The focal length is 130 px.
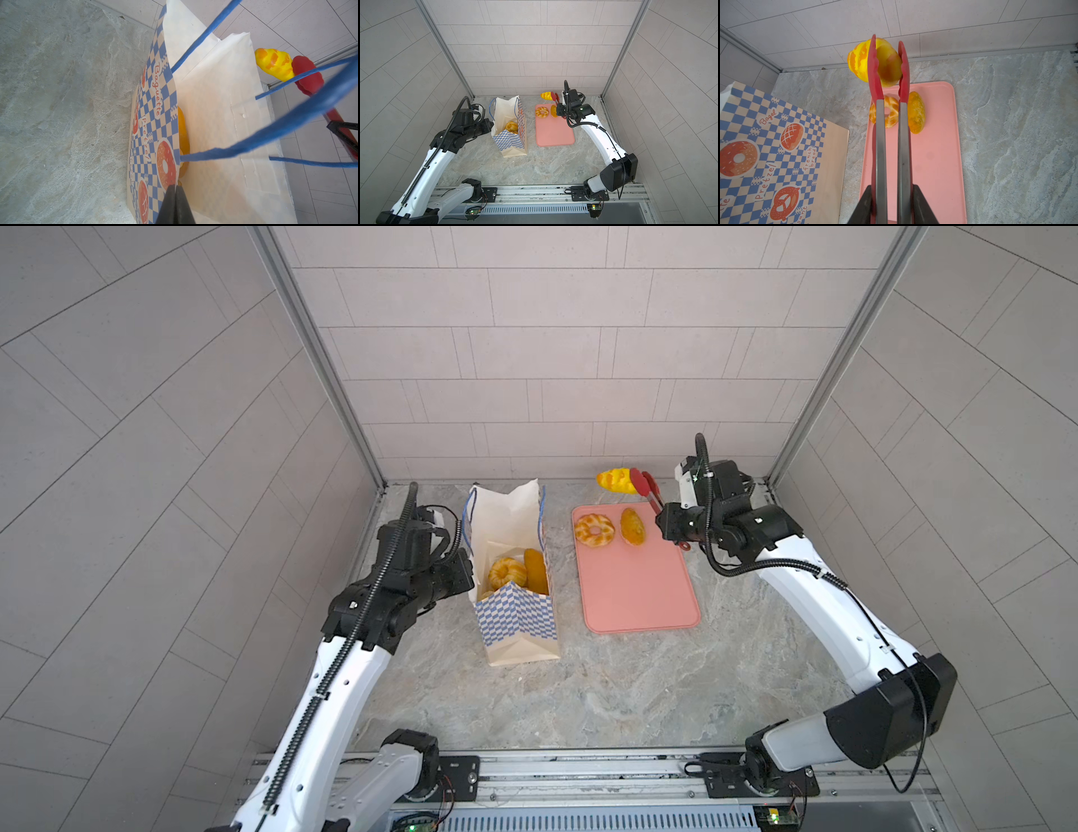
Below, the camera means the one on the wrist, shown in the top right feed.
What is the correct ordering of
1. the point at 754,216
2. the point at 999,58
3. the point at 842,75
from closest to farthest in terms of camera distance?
the point at 754,216, the point at 999,58, the point at 842,75

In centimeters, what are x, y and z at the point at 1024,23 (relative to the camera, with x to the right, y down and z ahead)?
(35.6, -24.4, 33.9)

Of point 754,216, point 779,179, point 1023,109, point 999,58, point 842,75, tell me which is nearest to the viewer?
point 754,216

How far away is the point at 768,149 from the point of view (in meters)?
0.220

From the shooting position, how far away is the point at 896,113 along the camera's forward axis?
381 millimetres

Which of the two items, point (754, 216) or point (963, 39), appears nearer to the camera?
point (754, 216)

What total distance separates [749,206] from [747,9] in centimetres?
55.6

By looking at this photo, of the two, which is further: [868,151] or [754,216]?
[868,151]

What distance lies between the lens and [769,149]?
0.222m

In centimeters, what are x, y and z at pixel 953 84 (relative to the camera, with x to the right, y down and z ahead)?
(19.2, -10.7, 39.6)

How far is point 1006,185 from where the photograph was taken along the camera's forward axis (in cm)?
29.1

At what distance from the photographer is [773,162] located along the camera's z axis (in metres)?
0.225

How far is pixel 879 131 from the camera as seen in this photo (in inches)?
3.42

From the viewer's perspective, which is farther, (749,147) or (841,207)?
(841,207)

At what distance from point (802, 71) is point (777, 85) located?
14.5cm

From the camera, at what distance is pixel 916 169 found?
344mm

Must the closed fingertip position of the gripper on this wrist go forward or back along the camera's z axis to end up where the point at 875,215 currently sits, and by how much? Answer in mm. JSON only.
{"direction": "back", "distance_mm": 22}

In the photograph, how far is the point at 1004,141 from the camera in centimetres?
31.8

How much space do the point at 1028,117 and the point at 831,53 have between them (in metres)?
0.691

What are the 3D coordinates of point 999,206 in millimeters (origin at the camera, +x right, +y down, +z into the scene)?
(243, 180, 282)

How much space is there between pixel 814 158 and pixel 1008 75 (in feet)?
1.844

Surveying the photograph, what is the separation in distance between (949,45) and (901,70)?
0.405 meters

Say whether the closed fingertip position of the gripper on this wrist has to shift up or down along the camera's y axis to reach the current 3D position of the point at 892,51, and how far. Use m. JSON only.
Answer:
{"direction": "up", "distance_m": 0.113}

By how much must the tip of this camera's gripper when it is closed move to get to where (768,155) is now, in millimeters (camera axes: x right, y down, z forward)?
(-216, 5, 125)

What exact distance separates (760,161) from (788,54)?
0.553 metres

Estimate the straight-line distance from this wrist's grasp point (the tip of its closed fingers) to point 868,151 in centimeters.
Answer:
30.9

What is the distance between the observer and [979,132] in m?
0.336
